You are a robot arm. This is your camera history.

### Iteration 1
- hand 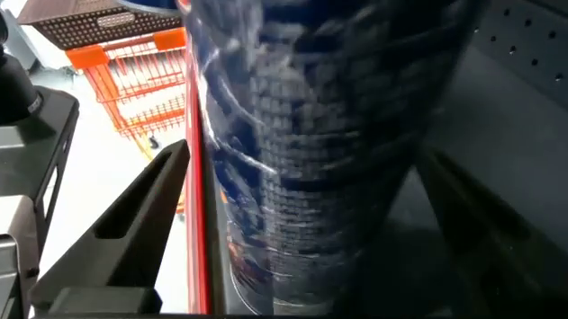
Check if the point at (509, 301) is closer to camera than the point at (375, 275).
yes
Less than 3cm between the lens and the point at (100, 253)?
no
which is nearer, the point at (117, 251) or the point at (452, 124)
The closer one is the point at (117, 251).

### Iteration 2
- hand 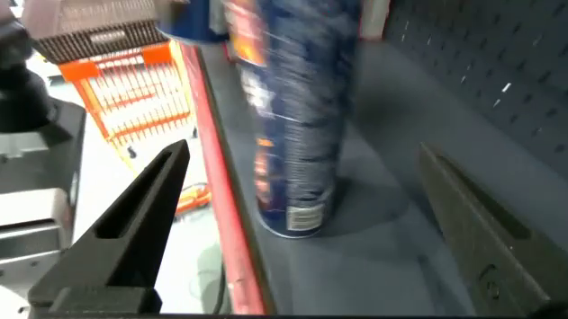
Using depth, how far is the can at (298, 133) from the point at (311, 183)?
I get 4.4cm.
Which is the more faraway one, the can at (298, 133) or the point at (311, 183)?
Probably the point at (311, 183).
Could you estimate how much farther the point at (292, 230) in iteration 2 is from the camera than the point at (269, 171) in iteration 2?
I'd say 3.7cm.
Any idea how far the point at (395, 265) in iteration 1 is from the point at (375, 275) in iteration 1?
Around 1.5cm, point to point.
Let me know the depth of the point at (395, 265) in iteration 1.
Estimated at 18.6cm.
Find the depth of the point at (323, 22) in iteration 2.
Its depth is about 12.9cm.
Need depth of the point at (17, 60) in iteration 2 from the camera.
Somewhere near 39.0cm.
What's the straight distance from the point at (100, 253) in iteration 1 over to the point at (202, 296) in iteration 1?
About 11.9cm apart.
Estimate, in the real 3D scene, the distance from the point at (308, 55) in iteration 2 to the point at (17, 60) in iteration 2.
Looks like 44.8cm.
